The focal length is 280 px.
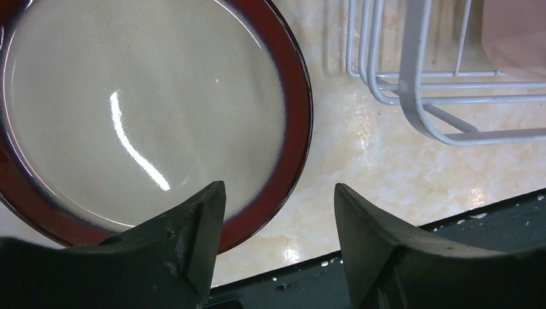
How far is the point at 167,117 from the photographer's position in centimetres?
18.0

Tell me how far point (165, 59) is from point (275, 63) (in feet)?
0.224

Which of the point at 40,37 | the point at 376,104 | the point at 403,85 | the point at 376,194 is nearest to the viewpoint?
the point at 403,85

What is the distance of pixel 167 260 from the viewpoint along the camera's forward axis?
0.240 ft

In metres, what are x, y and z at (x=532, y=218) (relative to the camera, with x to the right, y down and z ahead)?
(0.231, 0.058, 0.250)

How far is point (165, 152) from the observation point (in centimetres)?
18.6

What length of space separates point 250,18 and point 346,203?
0.122 meters

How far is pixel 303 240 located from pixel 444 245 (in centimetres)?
16.7

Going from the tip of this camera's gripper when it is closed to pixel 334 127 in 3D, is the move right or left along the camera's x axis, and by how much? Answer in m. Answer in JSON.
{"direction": "right", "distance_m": 0.042}

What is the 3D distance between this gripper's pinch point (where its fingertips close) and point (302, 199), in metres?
0.074

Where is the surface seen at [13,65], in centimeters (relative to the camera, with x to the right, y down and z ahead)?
(-15.3, -5.2, 16.0)

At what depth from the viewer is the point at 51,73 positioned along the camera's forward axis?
163 mm

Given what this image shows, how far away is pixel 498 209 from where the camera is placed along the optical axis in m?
0.245

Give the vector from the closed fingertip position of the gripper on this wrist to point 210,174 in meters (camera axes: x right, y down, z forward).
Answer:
(-0.047, -0.006, 0.045)

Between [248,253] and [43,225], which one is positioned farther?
[248,253]

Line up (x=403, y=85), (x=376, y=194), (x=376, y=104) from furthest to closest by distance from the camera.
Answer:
(x=376, y=194)
(x=376, y=104)
(x=403, y=85)

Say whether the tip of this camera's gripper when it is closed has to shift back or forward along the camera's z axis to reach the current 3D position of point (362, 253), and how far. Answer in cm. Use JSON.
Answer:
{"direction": "back", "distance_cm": 5.1}

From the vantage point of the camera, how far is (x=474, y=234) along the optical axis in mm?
247

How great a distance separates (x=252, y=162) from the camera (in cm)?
19.6

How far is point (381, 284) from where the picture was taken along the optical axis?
8.0 cm

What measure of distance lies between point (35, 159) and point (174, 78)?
4.00 inches

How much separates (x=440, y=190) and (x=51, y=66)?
291 mm

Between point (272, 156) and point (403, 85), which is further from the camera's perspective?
point (272, 156)

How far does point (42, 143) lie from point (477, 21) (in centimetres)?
30.3

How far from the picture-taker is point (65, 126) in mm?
172

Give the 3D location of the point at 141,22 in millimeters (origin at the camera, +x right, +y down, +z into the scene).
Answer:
(-80, -78, 162)

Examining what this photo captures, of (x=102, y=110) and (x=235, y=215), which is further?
(x=235, y=215)
